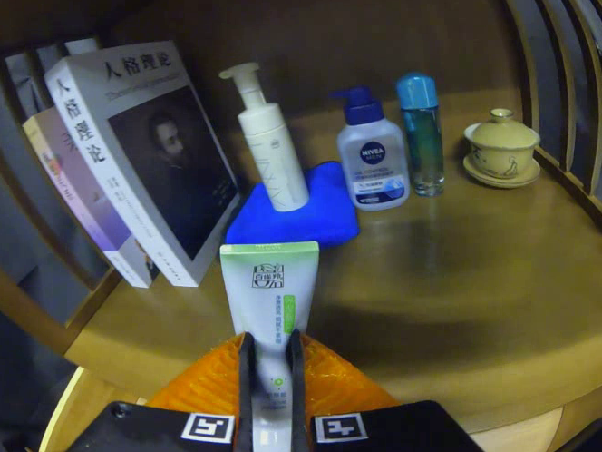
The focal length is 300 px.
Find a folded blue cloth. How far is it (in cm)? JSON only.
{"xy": [315, 217], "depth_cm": 27.7}
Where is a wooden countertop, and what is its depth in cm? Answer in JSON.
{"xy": [488, 306], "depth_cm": 15.8}
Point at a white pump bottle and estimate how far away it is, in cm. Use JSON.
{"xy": [270, 142], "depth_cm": 27.6}
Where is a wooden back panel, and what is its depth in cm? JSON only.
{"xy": [344, 8], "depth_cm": 24.9}
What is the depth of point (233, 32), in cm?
29.3
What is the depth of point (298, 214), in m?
0.295
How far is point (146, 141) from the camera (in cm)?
23.2
